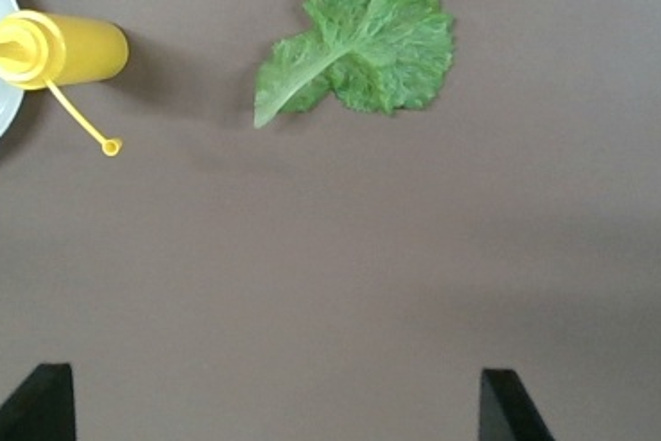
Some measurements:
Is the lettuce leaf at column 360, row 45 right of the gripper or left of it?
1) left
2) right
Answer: 2)
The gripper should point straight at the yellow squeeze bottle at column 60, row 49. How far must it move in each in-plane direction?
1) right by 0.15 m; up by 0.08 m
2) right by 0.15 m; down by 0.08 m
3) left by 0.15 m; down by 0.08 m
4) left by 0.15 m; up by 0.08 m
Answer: 4)
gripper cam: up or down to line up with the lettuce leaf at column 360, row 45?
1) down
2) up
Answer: 2)
